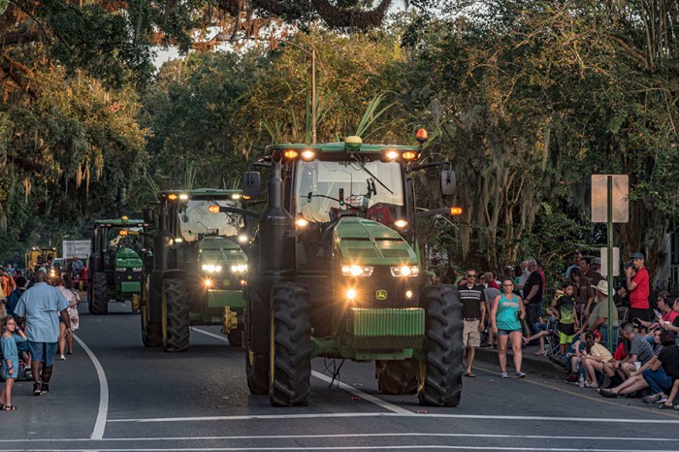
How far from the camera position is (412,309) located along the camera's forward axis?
1549 centimetres

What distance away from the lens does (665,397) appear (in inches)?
716

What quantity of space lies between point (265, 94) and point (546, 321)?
2666 centimetres

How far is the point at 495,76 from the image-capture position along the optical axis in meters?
27.5

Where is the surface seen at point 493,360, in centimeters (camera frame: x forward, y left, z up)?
(2539, -301, -263)

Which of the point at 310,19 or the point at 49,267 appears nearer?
the point at 310,19

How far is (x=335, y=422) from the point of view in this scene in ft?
48.4

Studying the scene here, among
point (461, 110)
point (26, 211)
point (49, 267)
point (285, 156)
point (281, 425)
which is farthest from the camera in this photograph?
point (49, 267)

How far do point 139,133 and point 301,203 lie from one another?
27.8m

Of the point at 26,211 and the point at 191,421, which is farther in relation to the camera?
the point at 26,211

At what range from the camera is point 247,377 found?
715 inches

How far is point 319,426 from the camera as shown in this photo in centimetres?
1439

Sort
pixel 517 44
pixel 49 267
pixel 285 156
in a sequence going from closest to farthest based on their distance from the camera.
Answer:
pixel 285 156
pixel 517 44
pixel 49 267

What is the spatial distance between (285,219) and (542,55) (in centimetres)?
1073

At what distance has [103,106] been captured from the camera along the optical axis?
4062 cm

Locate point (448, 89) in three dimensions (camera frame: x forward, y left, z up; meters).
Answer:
(30.38, -2.55, 3.19)

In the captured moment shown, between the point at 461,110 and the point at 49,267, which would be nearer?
the point at 461,110

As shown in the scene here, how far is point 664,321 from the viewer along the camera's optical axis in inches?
773

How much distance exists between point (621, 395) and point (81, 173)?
27608 millimetres

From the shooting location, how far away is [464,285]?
24391 millimetres

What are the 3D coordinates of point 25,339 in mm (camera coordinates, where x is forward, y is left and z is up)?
(19203, 4639, -1671)

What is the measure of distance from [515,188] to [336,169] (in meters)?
21.3

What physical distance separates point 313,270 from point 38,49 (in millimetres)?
20295
